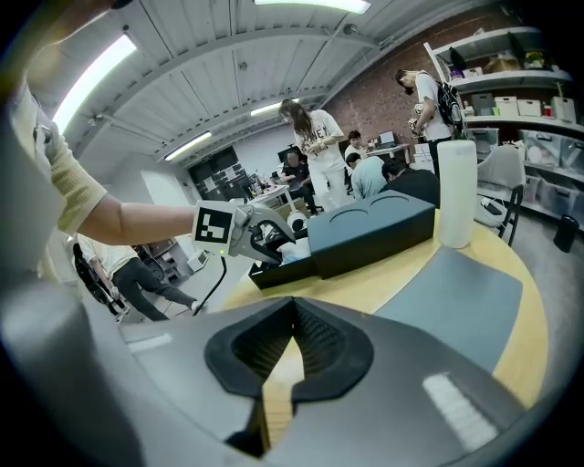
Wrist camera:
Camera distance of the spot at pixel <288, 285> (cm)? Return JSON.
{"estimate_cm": 27.3}

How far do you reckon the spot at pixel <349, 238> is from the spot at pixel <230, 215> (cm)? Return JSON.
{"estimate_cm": 19.7}

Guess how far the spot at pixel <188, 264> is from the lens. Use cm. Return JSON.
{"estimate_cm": 245.8}

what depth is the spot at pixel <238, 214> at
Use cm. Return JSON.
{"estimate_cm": 22.1}

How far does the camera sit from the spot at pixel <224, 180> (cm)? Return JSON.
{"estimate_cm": 458.0}

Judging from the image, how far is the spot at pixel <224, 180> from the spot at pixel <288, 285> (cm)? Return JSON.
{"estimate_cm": 538.3}

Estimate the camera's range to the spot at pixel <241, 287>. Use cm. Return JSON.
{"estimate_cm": 32.4}

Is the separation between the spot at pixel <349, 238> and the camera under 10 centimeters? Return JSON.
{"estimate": false}

